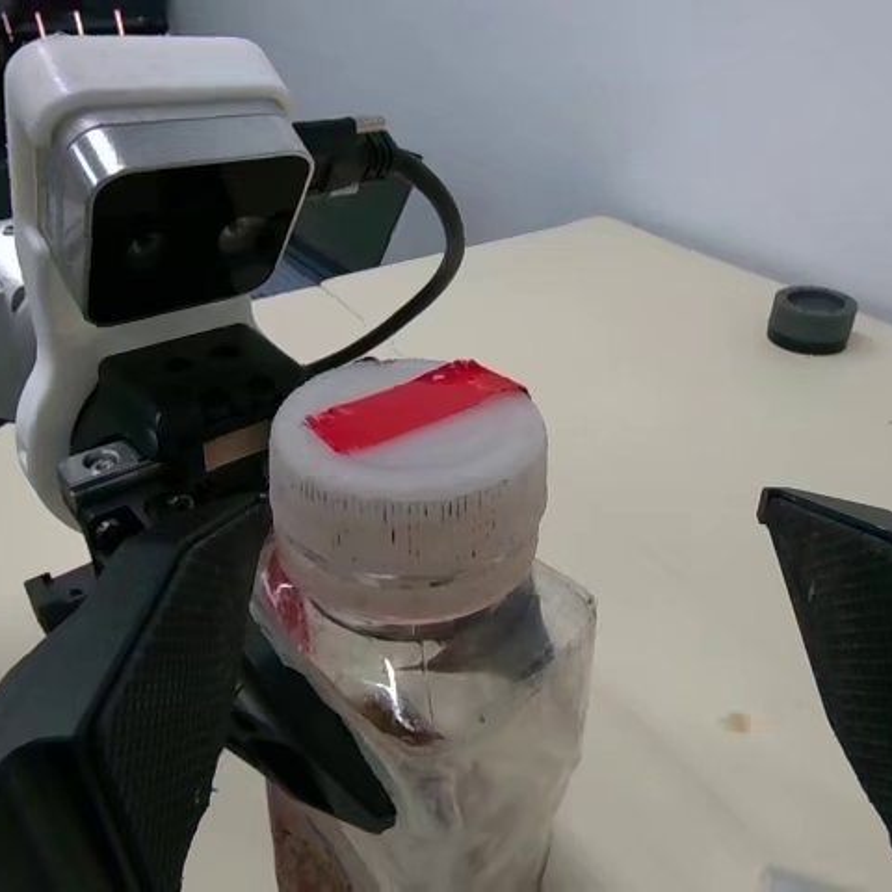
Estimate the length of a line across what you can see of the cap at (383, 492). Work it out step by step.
True size ≈ 3.9 cm
Edge pixels: (270, 492), (545, 492)
Size in pixels = 545 - 270 = 275 px
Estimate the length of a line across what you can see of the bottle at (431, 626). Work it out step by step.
True size ≈ 5.8 cm
Edge pixels: (262, 626), (593, 626)
Size in pixels = 593 - 262 = 331 px
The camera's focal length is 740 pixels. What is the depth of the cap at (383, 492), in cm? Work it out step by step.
Depth = focal length · true size / size in pixels = 740 · 3.9 / 275 = 10.5 cm
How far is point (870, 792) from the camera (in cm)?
7.6
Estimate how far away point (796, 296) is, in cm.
60.2
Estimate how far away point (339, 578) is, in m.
0.102
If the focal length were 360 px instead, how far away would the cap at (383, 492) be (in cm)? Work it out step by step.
Depth = focal length · true size / size in pixels = 360 · 3.9 / 275 = 5.1 cm
